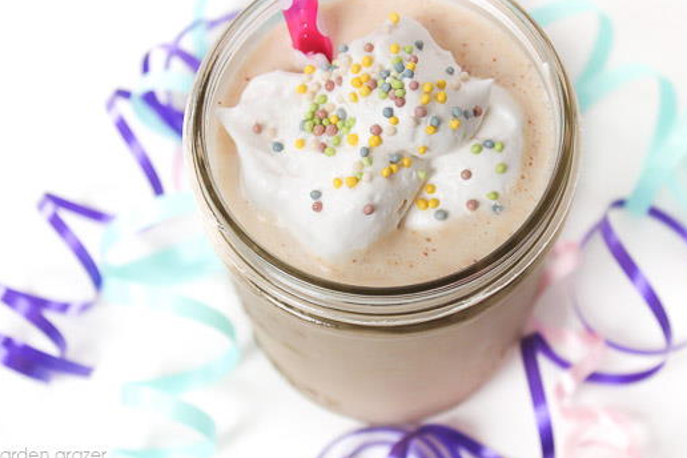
Input: From this vantage point, how far off is the milkshake at 388,183? Reply in plain English.
Output: From the viewpoint of this photo, the milkshake at 388,183 is 34.8 centimeters away.
Input: Determine the length of the whipped cream topping. Reply in plain English.
Output: The length of the whipped cream topping is about 6.3 centimeters.
